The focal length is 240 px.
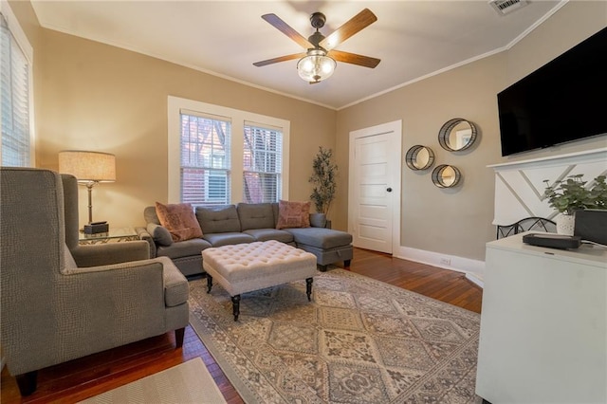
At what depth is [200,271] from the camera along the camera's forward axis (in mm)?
2930

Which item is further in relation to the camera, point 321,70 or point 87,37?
point 87,37

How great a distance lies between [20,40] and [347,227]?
483cm

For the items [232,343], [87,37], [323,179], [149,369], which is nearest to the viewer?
[149,369]

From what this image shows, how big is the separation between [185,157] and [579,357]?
408 centimetres

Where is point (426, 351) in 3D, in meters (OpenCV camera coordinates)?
(0.83, 1.01, 1.65)

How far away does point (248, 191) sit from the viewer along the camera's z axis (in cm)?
425

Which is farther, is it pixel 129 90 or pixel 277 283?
pixel 129 90

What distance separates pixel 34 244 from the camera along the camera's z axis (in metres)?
1.16

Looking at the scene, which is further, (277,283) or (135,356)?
(277,283)

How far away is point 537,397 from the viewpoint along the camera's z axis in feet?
3.41

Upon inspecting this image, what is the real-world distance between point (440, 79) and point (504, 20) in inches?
42.8

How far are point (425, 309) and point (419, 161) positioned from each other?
7.90 ft

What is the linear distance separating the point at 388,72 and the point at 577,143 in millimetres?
2351

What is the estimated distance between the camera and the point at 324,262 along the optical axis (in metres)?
3.19

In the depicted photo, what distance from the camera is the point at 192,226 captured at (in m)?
3.13

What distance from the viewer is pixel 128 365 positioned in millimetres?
1466

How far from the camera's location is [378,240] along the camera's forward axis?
4.42 metres

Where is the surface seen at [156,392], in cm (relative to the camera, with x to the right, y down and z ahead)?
(-77, 99, 127)

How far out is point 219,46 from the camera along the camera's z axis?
3.01 m

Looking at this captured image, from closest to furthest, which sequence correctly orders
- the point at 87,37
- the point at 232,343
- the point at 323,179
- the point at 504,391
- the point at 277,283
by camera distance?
the point at 504,391 → the point at 232,343 → the point at 277,283 → the point at 87,37 → the point at 323,179

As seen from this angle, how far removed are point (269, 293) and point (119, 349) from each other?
126 centimetres

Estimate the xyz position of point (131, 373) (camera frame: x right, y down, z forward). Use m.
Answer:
(-0.99, 0.99, 1.40)
